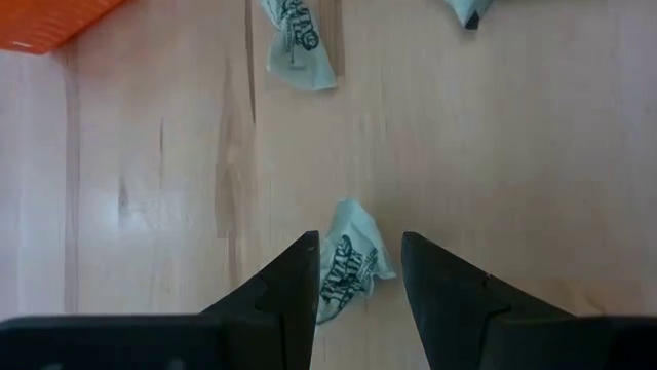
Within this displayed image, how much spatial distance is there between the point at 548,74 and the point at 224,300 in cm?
11.8

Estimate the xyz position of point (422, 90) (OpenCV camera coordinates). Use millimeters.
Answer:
(33, -36, 122)

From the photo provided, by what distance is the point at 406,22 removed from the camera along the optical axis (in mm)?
126

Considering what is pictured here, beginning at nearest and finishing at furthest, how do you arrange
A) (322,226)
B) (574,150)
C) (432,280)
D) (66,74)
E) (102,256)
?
1. (432,280)
2. (574,150)
3. (322,226)
4. (102,256)
5. (66,74)

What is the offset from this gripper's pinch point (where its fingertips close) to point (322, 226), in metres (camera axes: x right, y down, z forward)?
(-0.014, -0.004, 0.024)

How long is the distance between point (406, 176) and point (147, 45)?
15.3 centimetres

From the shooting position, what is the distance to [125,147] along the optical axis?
176 mm

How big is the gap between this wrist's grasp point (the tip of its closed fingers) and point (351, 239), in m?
0.013

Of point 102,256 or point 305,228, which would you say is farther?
point 102,256

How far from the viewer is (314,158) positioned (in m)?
0.136

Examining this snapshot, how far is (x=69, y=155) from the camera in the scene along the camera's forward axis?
0.193 meters

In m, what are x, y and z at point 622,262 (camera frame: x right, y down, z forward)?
(0.087, 0.022, 0.098)

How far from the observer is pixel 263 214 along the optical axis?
0.144 meters

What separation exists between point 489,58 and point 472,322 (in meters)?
0.092

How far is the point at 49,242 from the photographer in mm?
194

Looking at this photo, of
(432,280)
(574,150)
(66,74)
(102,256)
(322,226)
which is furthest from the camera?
(66,74)

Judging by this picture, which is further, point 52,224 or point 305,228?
point 52,224

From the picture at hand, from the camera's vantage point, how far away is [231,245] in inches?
5.85

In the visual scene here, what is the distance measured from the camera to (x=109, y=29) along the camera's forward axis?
0.186 m

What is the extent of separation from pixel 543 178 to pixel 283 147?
9.7 centimetres

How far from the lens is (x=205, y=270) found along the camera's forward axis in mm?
153

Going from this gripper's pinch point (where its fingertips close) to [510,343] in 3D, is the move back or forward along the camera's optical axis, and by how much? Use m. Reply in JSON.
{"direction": "back", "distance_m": 0.058}

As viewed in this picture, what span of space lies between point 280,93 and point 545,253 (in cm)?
11.6

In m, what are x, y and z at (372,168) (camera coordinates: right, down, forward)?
(0.016, -0.008, 0.128)

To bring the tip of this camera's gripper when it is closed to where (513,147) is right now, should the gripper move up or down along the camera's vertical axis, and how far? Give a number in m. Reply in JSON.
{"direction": "up", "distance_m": 0.033}

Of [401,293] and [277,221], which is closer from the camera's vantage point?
[401,293]

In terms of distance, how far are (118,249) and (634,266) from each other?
21.6 cm
